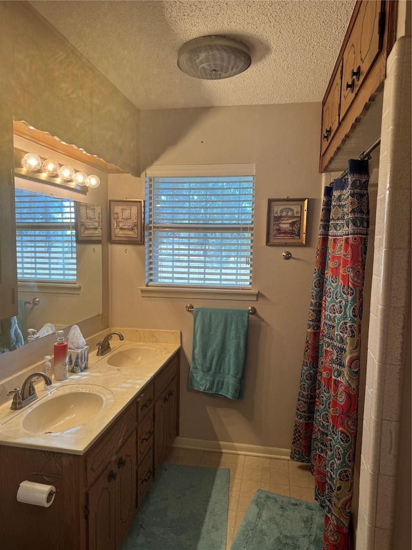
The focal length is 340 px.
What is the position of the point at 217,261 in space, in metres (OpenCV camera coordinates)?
(0.09, -0.10, 2.53)

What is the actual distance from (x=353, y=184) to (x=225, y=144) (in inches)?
44.7

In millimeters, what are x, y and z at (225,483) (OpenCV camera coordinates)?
(130, 1379, 2238)

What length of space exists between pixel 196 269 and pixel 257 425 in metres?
1.26

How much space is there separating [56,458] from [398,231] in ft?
4.70

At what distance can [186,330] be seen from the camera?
257 centimetres

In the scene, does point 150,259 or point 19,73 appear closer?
point 19,73

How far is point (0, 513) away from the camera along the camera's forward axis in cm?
134

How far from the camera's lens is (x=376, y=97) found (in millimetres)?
1160

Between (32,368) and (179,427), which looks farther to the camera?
(179,427)

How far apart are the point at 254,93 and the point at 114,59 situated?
0.89m

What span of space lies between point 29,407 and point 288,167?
6.85 ft

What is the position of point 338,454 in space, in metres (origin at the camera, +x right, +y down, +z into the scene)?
(0.60, 0.82, 1.54)

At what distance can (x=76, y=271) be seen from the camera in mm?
2166

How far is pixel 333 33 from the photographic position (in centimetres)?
154

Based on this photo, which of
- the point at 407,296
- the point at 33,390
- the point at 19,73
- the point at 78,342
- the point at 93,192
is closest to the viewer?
the point at 407,296

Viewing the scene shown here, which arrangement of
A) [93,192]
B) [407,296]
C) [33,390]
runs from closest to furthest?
[407,296] → [33,390] → [93,192]

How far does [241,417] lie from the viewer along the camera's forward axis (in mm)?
2541

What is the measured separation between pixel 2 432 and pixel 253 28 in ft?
6.64

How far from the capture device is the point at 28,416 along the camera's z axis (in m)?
1.49

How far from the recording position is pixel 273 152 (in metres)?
2.36

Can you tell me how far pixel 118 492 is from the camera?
62.6 inches

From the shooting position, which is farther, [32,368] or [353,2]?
[32,368]
